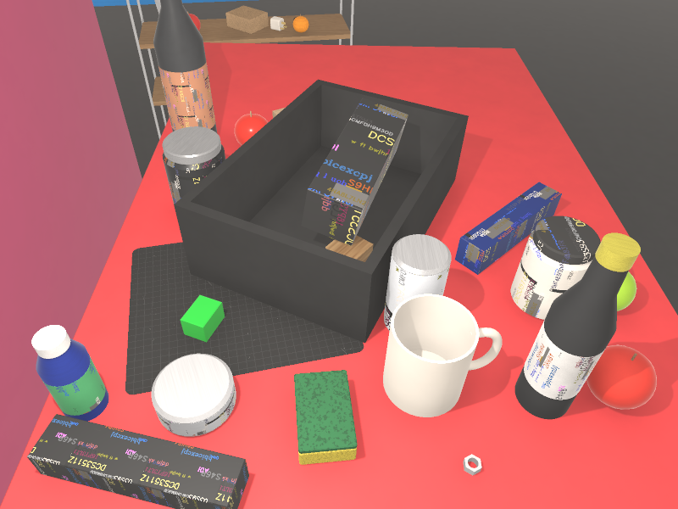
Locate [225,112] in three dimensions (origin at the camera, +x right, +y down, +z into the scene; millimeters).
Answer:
(-224, -279, 1046)

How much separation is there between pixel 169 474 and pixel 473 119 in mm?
844

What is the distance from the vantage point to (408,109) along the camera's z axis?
2.749 feet

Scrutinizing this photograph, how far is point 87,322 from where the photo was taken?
661 millimetres

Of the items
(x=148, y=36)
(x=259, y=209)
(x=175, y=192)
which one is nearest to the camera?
(x=175, y=192)

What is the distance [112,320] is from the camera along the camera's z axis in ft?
2.182

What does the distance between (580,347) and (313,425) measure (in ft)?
0.876

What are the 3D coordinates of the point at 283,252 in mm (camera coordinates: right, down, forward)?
(-63, -2, 608)

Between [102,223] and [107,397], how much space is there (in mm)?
820

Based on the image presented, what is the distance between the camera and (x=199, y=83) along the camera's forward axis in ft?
2.822

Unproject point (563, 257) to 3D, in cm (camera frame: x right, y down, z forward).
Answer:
(25.6, 0.3, 60.7)

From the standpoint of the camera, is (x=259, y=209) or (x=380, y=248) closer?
(x=380, y=248)

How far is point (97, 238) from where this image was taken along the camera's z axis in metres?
1.273

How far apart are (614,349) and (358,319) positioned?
11.11 inches

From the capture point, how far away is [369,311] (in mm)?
616

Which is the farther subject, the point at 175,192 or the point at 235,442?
the point at 175,192

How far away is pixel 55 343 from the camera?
0.497 metres

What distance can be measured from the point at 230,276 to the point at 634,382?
1.568ft

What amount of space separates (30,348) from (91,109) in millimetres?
565

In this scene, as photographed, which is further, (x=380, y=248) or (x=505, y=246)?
(x=505, y=246)

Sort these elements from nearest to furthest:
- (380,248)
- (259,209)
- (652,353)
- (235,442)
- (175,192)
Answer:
1. (235,442)
2. (380,248)
3. (652,353)
4. (175,192)
5. (259,209)

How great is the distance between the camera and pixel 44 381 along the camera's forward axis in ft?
1.691

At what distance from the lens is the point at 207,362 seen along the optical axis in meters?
0.581
